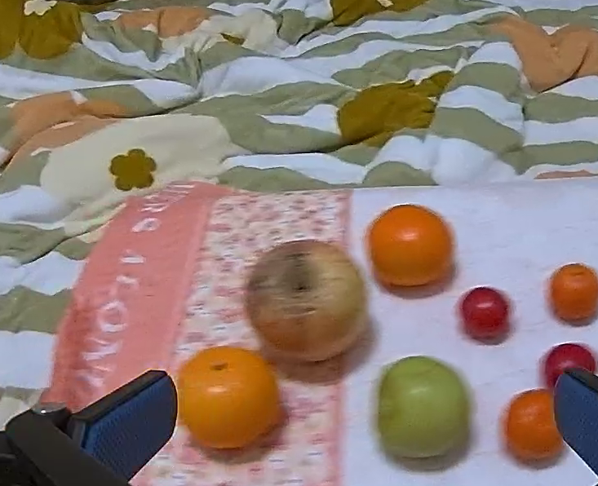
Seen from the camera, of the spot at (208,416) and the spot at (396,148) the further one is the spot at (396,148).
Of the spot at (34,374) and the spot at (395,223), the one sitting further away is the spot at (34,374).
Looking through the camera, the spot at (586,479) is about 27.9 cm away.
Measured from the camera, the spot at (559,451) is 29.4 cm away.
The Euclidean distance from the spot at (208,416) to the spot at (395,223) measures 17.0 cm.
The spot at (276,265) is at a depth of 34.5 cm.
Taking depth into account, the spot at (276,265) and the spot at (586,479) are 20.8 cm apart.
